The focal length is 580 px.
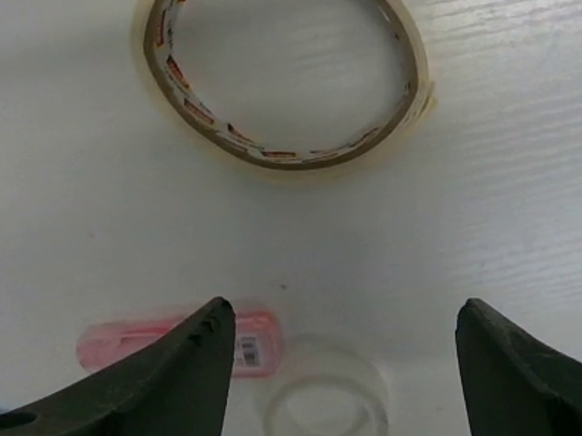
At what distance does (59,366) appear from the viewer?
25.9 cm

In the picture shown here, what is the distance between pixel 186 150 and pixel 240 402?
0.11 meters

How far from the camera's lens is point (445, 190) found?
8.30 inches

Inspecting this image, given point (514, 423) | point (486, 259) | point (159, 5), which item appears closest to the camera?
point (514, 423)

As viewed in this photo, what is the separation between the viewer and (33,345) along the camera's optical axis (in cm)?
25.8

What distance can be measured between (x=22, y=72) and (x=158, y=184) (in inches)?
2.45

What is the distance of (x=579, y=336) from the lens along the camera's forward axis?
0.22 meters

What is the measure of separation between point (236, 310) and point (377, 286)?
0.191 feet

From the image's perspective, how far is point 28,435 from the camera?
0.07m

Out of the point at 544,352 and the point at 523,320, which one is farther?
the point at 523,320

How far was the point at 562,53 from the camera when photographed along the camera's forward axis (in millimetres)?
190

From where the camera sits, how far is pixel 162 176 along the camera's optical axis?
0.23 meters

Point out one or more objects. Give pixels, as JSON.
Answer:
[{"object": "beige ring", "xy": [293, 156]}]

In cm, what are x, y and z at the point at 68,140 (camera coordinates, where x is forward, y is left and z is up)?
(22.6, 8.3, 2.9)

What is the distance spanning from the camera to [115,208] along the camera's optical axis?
0.23 metres

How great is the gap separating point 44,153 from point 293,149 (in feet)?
0.31

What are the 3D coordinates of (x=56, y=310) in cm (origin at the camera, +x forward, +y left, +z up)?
(25.0, 9.6, -3.8)

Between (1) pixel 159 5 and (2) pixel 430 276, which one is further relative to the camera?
(2) pixel 430 276
